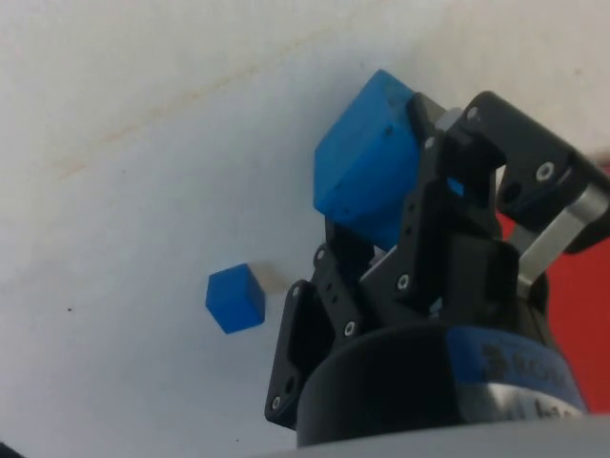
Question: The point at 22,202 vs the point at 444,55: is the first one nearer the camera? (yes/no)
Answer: No

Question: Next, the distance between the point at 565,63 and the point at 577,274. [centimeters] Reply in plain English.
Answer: approx 13.9 centimetres

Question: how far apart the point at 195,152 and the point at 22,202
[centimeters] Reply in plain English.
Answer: About 11.5 centimetres apart.

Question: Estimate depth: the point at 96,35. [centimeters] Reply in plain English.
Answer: Approximately 29.2 centimetres.

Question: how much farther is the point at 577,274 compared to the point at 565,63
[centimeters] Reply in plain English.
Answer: By about 7.3 centimetres.

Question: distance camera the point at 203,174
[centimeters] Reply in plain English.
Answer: I'd say 34.0 centimetres.

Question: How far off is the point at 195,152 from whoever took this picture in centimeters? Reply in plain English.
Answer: I'd say 33.1 centimetres.

